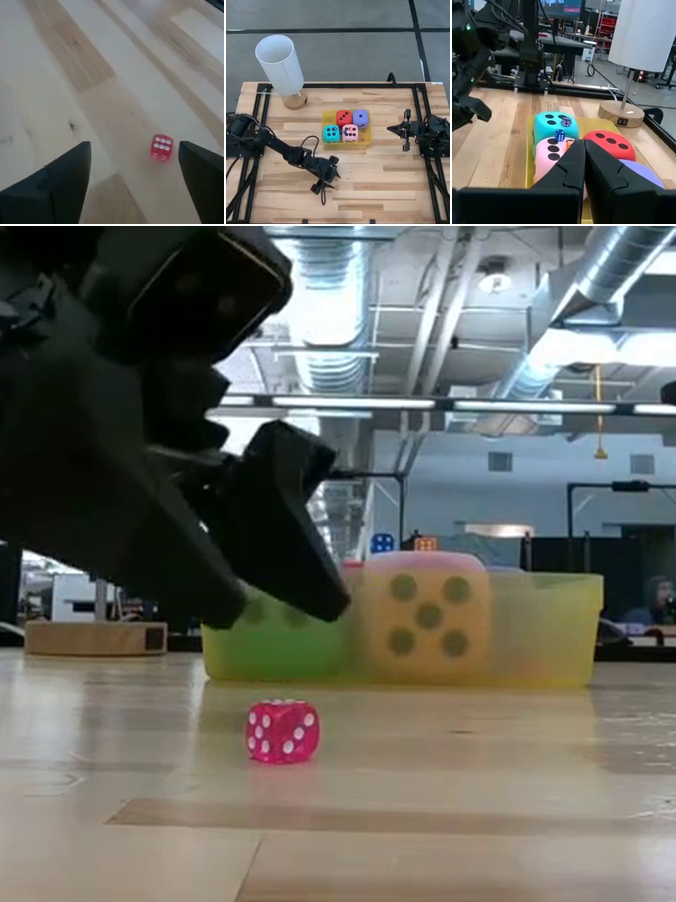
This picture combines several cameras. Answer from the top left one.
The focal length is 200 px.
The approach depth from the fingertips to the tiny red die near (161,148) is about 2.5 cm.
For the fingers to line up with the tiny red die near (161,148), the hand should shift 1.8 cm right.
